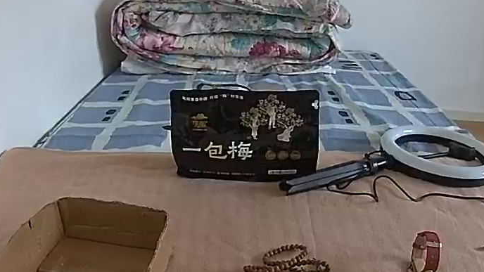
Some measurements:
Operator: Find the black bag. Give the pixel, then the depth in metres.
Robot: (245,143), 0.689 metres
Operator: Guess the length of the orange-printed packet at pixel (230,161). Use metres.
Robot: Not in view
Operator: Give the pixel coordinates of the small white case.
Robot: Not in the image
